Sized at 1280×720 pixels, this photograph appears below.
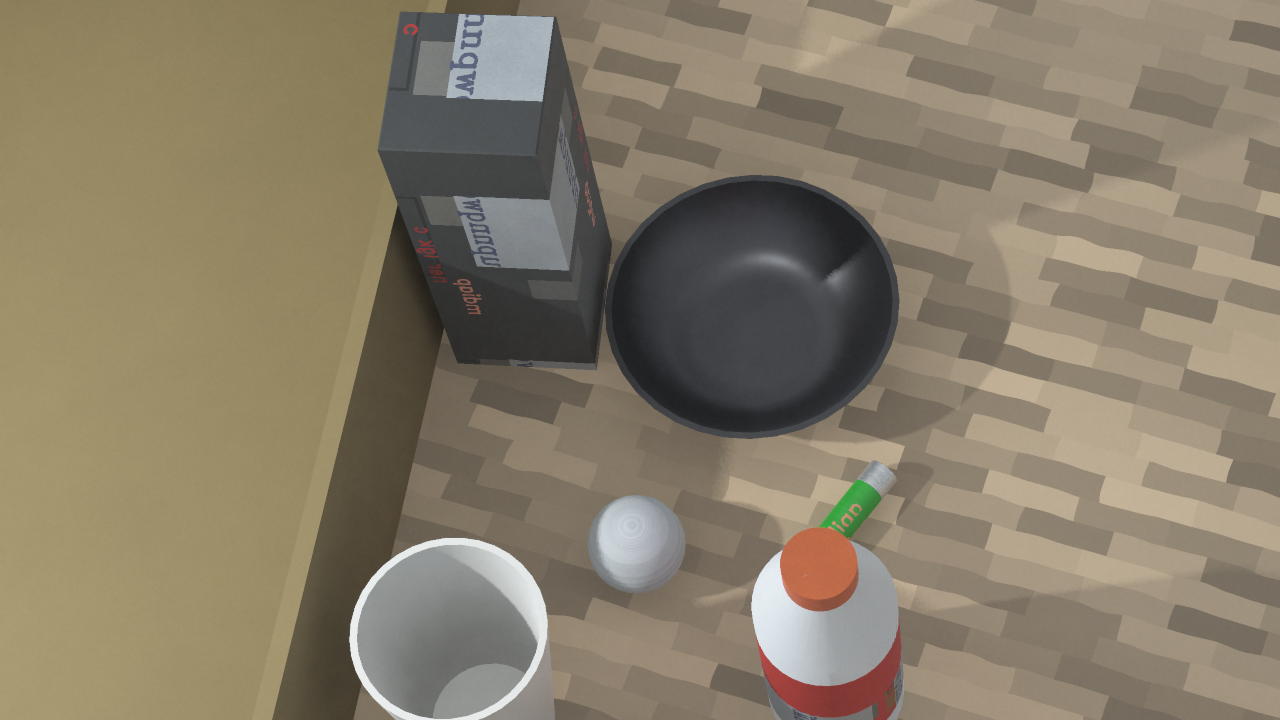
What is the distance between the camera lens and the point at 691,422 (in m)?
1.293

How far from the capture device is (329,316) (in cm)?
137.0

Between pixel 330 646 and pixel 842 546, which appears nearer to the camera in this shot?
pixel 842 546

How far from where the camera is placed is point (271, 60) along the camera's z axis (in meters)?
1.434

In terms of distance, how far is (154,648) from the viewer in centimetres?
130.7

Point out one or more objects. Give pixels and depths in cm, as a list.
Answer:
- cup [454, 635]: 125.8 cm
- ball [636, 544]: 126.3 cm

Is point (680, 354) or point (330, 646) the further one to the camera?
point (680, 354)

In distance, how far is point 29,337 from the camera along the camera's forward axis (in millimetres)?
1382

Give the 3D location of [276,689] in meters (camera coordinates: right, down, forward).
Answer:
(-0.144, 0.131, 1.167)

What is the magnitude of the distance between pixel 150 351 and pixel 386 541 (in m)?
0.158

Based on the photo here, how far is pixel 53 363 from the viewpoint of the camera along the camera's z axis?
137.4 centimetres

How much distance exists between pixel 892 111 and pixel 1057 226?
9.8cm

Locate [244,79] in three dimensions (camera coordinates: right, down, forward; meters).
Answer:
(-0.192, -0.136, 1.431)

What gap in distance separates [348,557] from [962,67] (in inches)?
15.14

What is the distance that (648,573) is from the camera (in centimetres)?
126.7

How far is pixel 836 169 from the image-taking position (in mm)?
1378

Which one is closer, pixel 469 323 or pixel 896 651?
pixel 896 651

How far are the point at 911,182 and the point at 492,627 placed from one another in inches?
11.69
